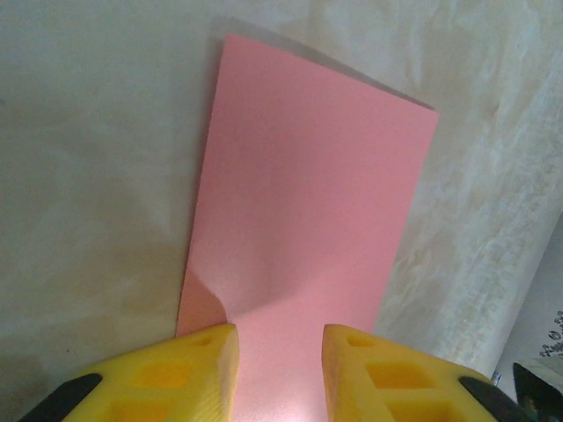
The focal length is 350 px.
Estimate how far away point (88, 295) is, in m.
0.063
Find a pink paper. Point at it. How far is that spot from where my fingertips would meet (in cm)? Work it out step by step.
Where the fingertips would meet: pixel (278, 340), depth ≈ 9.4 cm
Pink paper: pixel (315, 153), depth ≈ 9.1 cm
Forward = object depth - fingertip depth = 9.1 - 9.4 = -0.3 cm
Right of the fingertips ≈ 1.0 cm
Down from the fingertips ≈ -5.0 cm
Straight-line distance = √(forward² + right² + down²) = √((-0.3)² + 1.0² + (-5.0)²) = 5.1 cm
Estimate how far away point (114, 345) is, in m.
0.070
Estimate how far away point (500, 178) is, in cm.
21.4
